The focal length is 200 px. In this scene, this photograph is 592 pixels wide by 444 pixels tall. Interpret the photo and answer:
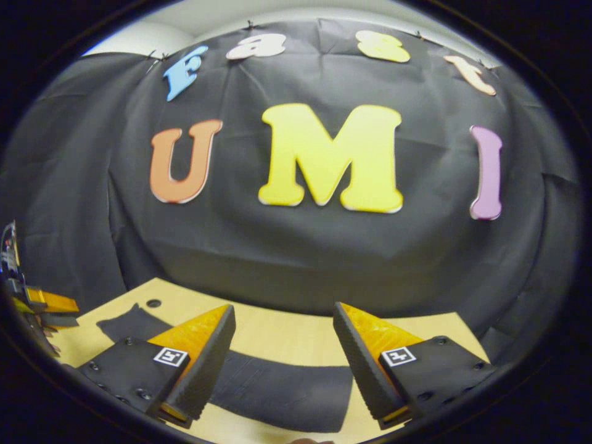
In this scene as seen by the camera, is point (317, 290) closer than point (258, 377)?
No

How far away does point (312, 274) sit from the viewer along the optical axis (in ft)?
1.679

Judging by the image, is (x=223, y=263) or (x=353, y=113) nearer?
(x=353, y=113)

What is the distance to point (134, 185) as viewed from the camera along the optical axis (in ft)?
1.969

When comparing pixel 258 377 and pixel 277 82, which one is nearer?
pixel 258 377

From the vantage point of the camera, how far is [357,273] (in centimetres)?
49.1

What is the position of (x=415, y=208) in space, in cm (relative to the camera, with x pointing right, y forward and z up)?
(30.2, 43.7, 3.9)

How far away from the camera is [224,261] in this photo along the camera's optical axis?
0.546 metres

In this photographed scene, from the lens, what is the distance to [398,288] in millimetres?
484

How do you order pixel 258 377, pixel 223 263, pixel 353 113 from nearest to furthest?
pixel 258 377 < pixel 353 113 < pixel 223 263

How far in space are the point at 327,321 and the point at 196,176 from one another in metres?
0.620

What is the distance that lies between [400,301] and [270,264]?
1.332ft

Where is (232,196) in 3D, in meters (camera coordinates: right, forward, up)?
(-0.175, 0.525, 0.081)

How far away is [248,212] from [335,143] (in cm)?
30.4

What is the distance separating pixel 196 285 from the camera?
0.592 metres

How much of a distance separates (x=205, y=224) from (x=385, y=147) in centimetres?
55.1

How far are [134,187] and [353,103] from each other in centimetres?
85.2

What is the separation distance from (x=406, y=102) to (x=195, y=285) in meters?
0.946

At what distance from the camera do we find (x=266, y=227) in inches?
20.20

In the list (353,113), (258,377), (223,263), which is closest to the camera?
(258,377)

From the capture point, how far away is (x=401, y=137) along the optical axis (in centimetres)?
42.1

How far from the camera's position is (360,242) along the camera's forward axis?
1.558 ft

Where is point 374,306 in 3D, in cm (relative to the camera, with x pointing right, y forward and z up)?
(23.6, 50.8, -28.0)
